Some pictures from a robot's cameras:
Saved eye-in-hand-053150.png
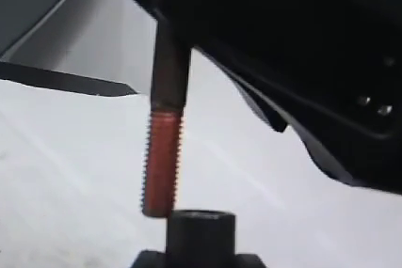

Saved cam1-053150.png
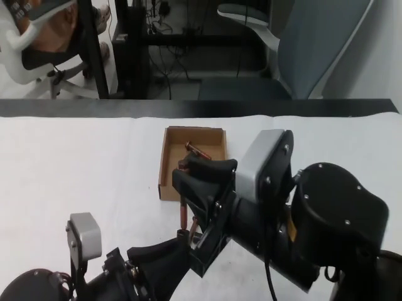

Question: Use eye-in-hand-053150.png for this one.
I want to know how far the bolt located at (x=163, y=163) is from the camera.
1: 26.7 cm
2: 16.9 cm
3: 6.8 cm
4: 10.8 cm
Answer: 4

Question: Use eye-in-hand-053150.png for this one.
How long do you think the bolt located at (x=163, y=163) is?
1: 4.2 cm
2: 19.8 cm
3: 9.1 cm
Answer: 1

